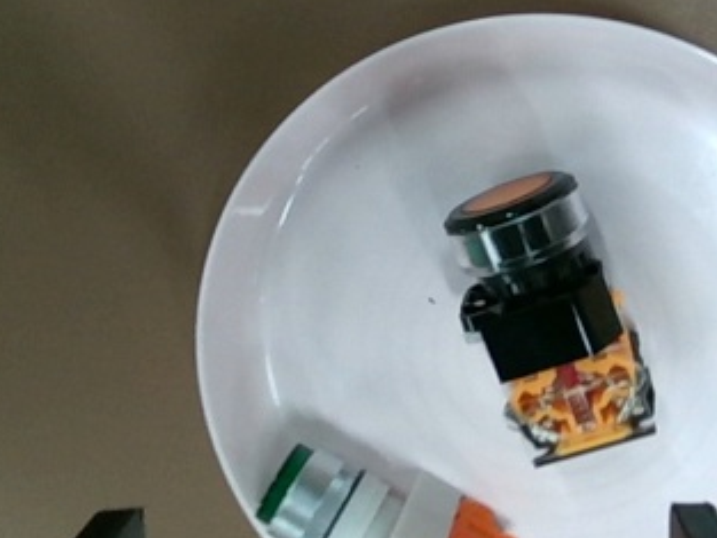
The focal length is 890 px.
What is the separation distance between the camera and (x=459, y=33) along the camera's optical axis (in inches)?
8.45

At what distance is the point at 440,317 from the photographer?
0.810ft

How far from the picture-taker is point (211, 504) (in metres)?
0.285

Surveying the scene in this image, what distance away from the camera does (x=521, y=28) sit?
0.694 feet

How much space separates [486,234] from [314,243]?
0.060 metres

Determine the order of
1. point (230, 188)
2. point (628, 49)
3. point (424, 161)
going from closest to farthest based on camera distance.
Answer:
point (628, 49) → point (424, 161) → point (230, 188)

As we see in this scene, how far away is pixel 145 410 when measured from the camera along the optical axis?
0.282 meters

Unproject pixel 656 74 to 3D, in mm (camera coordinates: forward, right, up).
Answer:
(210, 74, 48)

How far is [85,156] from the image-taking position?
0.870 feet

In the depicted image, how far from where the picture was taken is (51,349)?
28.5 centimetres

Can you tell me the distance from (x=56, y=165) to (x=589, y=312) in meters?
0.160

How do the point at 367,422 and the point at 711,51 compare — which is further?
the point at 367,422

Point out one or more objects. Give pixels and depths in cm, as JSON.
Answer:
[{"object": "switch", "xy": [541, 310], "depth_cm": 20.9}]

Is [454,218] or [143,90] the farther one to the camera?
[143,90]

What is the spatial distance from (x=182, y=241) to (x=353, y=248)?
0.172ft

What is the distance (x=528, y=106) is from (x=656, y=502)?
11.6 centimetres

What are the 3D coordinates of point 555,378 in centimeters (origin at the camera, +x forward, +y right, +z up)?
(21.5, 4.8, -2.7)

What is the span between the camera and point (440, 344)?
24.9 centimetres
